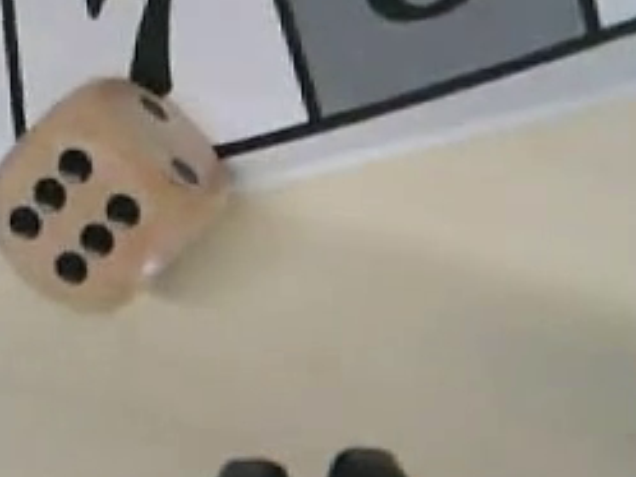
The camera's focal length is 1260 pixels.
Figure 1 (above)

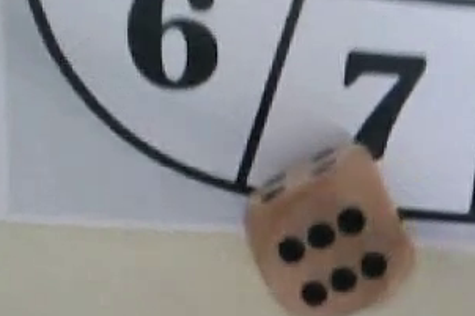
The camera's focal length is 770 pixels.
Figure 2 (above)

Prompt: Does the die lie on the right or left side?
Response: right

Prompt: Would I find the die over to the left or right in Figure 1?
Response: left

